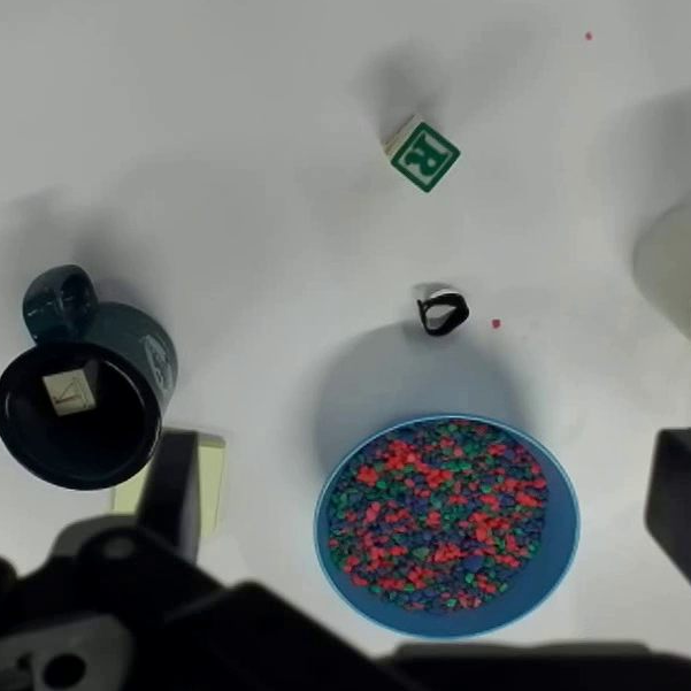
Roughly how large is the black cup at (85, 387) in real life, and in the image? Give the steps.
Physical span: about 12.5 cm
Edge pixels: (55, 484), (112, 302)
Span in the image = sqrt((112 - 55)^2 + (484 - 302)^2) = 191 px
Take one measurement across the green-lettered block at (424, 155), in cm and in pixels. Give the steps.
Physical span: about 3.7 cm
Edge pixels: (397, 134), (446, 173)
Span in the image = sqrt((446 - 397)^2 + (173 - 134)^2) = 63 px
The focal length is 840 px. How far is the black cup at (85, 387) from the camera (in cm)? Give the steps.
Depth = focal length * physical span / span in the image = 840 * 12.5 / 191 = 55.0 cm
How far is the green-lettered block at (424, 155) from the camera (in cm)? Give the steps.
Depth = focal length * physical span / span in the image = 840 * 3.7 / 63 = 49.3 cm
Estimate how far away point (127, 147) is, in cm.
55.3
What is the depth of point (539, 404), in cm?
60.3
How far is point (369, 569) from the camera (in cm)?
62.5
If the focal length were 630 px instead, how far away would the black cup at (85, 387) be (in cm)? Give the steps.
Depth = focal length * physical span / span in the image = 630 * 12.5 / 191 = 41.2 cm
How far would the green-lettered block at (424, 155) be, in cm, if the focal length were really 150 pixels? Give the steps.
Depth = focal length * physical span / span in the image = 150 * 3.7 / 63 = 8.8 cm
